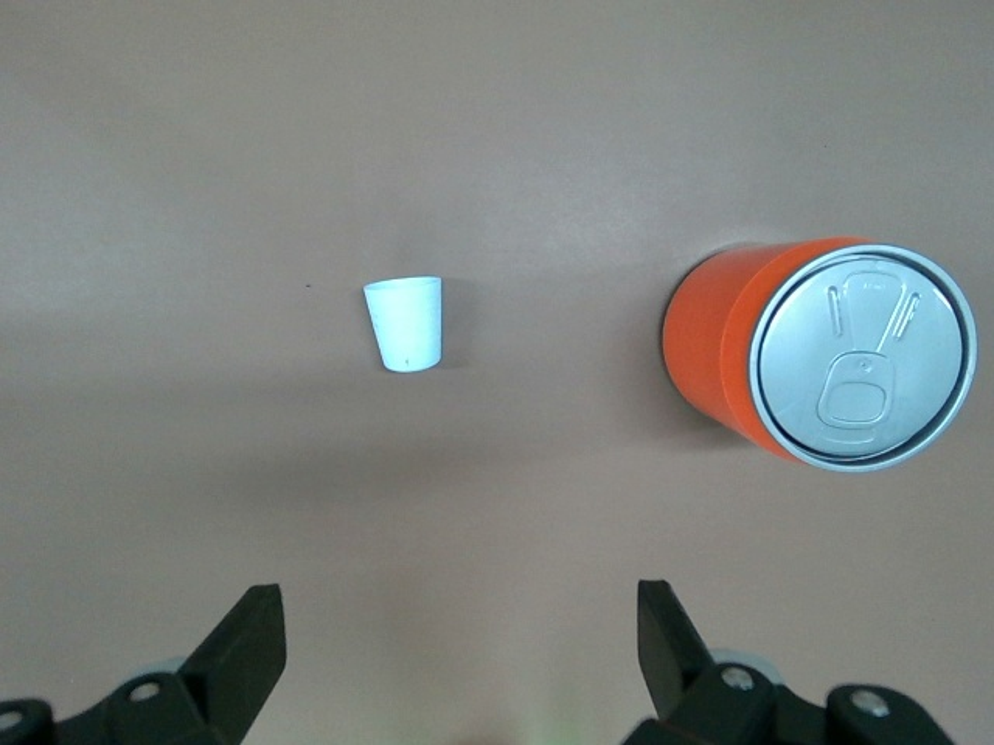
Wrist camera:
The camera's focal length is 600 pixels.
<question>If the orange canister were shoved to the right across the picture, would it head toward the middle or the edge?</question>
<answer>the edge</answer>
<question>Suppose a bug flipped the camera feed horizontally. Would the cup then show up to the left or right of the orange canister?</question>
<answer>right</answer>
